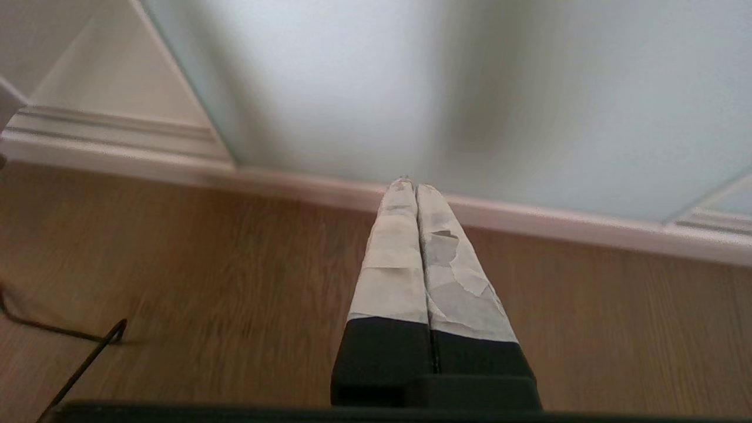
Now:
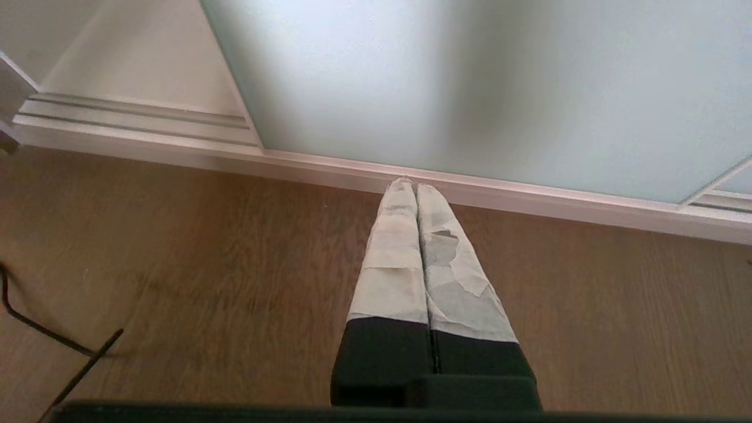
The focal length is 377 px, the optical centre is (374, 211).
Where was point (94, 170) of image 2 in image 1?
[85, 187]
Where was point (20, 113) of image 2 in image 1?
[8, 127]
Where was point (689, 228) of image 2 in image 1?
[697, 249]
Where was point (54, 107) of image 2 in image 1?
[43, 122]
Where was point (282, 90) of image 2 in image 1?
[278, 111]
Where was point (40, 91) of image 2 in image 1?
[28, 105]
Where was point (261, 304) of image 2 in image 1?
[257, 329]
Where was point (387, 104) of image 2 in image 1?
[387, 126]
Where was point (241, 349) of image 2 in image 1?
[236, 377]
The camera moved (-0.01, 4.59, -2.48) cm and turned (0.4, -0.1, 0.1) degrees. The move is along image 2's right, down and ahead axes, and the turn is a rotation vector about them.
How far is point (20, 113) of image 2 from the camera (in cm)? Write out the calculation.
Same point in image 1: (8, 127)
Lens distortion: small
Without the rotation = (8, 127) rotated by (-0.4, 0.1, -0.1) degrees = (10, 131)
Disparity in y = 131 − 113 = 18 px
Pixels from centre = 131 − 211 = -80 px
Depth = (focal length × move down − pixels from centre × move ahead) / disparity = (377 × 4.59 − (-80) × (-2.48)) / 18 = (1730.43 − 198.4) / 18 = 1532.03 / 18 = 85.1 cm
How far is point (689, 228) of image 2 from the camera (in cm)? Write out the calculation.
Same point in image 1: (697, 249)
Lens distortion: too large to triangulate
Depth ≈ 77.6 cm
